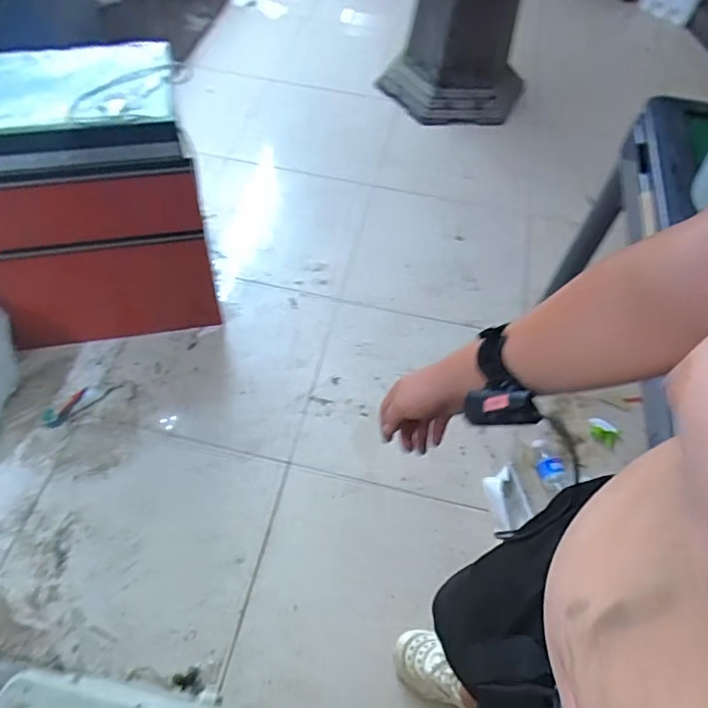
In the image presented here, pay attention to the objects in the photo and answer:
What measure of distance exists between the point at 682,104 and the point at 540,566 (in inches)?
38.93

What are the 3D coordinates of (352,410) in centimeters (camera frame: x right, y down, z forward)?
(-0.7, 15.8, 148.0)

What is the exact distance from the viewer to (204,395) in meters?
1.46

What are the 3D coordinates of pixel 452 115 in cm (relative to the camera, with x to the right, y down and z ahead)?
(36.8, -89.7, 210.1)

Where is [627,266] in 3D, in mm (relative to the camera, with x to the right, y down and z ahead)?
(204, -65, 416)

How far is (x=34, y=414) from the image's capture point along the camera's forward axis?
4.548 feet

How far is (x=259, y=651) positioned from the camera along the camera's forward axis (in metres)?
1.12

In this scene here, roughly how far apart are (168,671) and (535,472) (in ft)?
3.19

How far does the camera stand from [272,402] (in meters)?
1.46

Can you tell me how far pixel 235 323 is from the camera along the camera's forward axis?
154.8 cm

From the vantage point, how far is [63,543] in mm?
1212

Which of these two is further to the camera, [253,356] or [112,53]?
[253,356]

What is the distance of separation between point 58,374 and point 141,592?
70.0 centimetres

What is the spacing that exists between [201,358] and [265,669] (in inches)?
32.39

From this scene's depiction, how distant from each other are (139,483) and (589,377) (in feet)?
3.80

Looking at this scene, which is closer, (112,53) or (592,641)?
(592,641)

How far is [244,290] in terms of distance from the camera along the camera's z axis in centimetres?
163.6

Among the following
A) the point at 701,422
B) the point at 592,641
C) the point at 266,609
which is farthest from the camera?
the point at 266,609

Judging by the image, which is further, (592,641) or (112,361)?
(112,361)

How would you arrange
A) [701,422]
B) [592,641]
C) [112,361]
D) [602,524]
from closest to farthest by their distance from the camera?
1. [701,422]
2. [592,641]
3. [602,524]
4. [112,361]

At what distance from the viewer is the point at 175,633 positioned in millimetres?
1135

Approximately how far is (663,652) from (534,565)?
0.800 feet

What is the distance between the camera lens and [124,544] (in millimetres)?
1225
